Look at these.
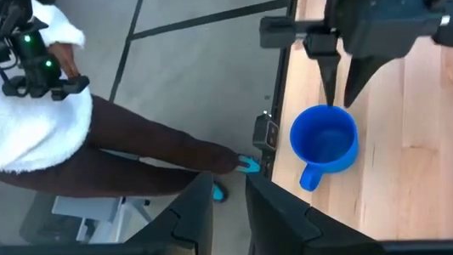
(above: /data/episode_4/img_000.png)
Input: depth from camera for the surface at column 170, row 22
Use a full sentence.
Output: The depth at the surface at column 170, row 22 is 2.16 metres.
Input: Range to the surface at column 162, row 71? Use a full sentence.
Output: Seen from the camera, the surface at column 162, row 71 lies at a depth of 2.02 metres.
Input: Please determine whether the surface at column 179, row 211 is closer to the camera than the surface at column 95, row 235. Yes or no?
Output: yes
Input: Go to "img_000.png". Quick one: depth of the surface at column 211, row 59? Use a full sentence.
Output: Measured from the camera, the surface at column 211, row 59 is 1.83 metres away.
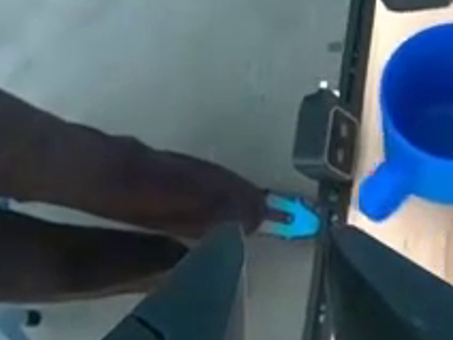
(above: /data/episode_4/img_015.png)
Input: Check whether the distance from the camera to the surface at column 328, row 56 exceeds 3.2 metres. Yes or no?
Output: no
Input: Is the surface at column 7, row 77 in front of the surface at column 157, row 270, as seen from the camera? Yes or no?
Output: no
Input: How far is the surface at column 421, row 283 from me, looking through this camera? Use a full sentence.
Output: From where the picture was taken, the surface at column 421, row 283 is about 0.09 metres away.
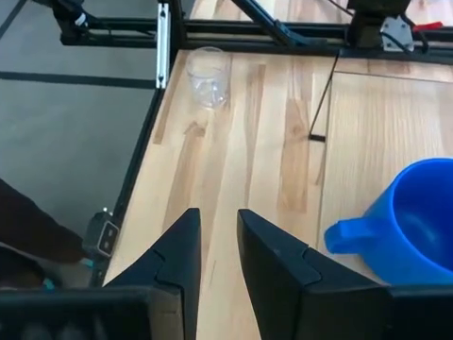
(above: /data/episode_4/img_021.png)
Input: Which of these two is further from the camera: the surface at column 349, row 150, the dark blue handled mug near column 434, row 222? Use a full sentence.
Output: In terms of distance to the camera, between the surface at column 349, row 150 and the dark blue handled mug near column 434, row 222 the larger belongs to the surface at column 349, row 150.
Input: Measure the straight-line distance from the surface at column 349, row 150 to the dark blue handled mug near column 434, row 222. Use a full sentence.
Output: The direct distance between the surface at column 349, row 150 and the dark blue handled mug near column 434, row 222 works out to 0.10 metres.
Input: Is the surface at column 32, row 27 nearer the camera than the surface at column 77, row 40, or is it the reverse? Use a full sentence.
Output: Looking at the surface at column 32, row 27 and the surface at column 77, row 40, what sits nearer the lens is the surface at column 77, row 40.
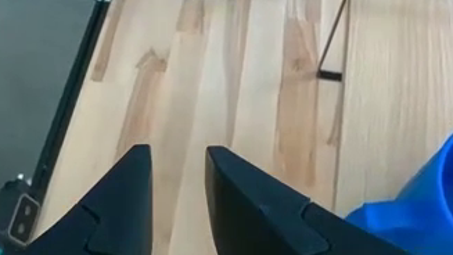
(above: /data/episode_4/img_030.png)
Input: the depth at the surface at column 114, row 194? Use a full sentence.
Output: The distance from the camera to the surface at column 114, row 194 is 0.08 metres.
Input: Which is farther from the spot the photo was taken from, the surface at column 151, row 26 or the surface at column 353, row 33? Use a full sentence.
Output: Looking at the surface at column 151, row 26 and the surface at column 353, row 33, the one further back is the surface at column 151, row 26.
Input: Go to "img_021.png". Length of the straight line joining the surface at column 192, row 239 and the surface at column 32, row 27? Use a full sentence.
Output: As the crow flies, the surface at column 192, row 239 to the surface at column 32, row 27 is 2.63 metres.
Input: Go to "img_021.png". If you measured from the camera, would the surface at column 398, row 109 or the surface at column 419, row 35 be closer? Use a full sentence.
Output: Of the surface at column 398, row 109 and the surface at column 419, row 35, the lower depth value goes to the surface at column 398, row 109.
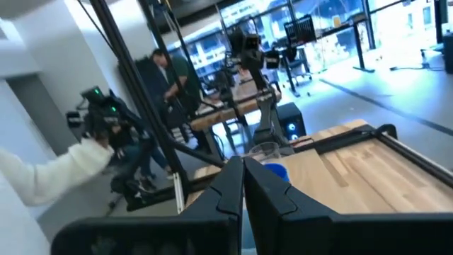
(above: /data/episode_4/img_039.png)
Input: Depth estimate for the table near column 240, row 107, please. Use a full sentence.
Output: Looking through the camera, the table near column 240, row 107 is about 1.87 metres away.
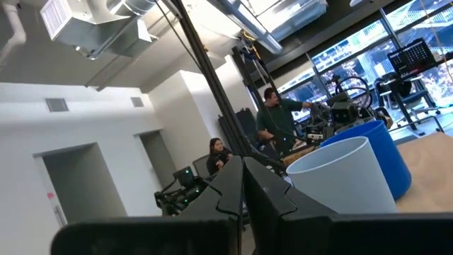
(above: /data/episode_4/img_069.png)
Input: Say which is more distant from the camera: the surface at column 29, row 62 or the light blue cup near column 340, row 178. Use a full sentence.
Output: Between the surface at column 29, row 62 and the light blue cup near column 340, row 178, the greater distance from the camera belongs to the surface at column 29, row 62.
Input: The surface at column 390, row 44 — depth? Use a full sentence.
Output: Seen from the camera, the surface at column 390, row 44 lies at a depth of 4.00 metres.
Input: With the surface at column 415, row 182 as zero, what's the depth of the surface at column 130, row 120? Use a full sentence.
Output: The distance from the camera to the surface at column 130, row 120 exceeds that to the surface at column 415, row 182 by 3.98 metres.
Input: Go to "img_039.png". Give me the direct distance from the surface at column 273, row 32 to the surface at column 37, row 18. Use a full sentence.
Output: The distance from the surface at column 273, row 32 to the surface at column 37, row 18 is 4.01 metres.
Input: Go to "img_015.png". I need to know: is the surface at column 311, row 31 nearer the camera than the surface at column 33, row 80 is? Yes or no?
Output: yes
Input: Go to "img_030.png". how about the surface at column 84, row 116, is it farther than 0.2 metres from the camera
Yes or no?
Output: yes
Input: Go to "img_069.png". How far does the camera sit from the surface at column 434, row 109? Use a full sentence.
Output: The depth at the surface at column 434, row 109 is 3.51 metres.
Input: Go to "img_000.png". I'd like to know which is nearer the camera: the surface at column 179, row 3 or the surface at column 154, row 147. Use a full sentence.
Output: Checking the surface at column 179, row 3 against the surface at column 154, row 147, the one with less depth is the surface at column 154, row 147.
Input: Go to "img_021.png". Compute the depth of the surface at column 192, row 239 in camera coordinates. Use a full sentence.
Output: From where the picture was taken, the surface at column 192, row 239 is about 0.08 metres away.
